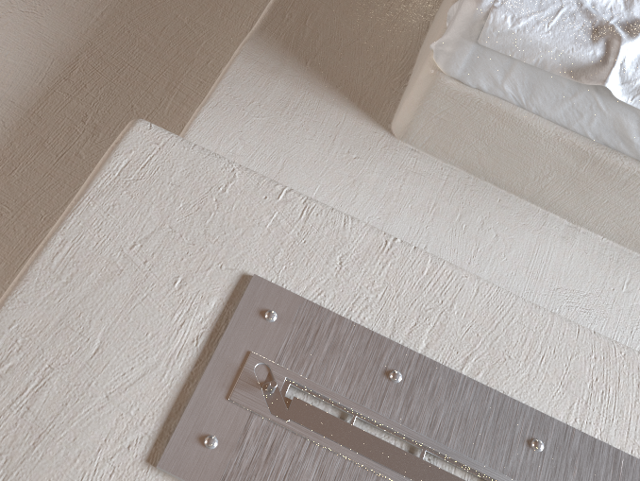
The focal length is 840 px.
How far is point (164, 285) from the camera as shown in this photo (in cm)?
115

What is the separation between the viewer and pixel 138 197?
3.96 feet

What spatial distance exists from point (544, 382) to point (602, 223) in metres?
0.72

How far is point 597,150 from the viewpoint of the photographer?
170 cm

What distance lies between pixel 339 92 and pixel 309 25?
0.21m

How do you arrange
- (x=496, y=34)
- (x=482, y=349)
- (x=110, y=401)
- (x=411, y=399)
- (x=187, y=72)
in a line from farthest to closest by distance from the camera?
(x=187, y=72)
(x=496, y=34)
(x=482, y=349)
(x=411, y=399)
(x=110, y=401)

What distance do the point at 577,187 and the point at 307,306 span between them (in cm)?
84

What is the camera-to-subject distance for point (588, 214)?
1830 millimetres

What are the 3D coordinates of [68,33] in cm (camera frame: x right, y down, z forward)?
(-64, -53, 207)

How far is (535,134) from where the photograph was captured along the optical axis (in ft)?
5.63

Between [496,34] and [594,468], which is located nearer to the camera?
[594,468]

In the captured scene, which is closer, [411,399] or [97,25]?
[411,399]

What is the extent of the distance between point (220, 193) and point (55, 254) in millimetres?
260

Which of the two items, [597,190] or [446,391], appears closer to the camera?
[446,391]

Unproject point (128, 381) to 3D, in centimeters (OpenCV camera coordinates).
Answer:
(-24, 18, 107)

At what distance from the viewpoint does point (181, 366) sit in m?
1.10

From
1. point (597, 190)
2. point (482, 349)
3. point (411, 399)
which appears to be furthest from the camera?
point (597, 190)

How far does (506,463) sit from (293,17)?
4.06 ft

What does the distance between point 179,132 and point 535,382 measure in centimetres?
111

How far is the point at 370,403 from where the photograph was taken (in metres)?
1.13

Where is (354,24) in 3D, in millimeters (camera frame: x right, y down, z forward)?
(85, -530, 2037)

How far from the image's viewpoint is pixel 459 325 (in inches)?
48.6

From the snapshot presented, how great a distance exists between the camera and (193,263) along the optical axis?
3.86ft
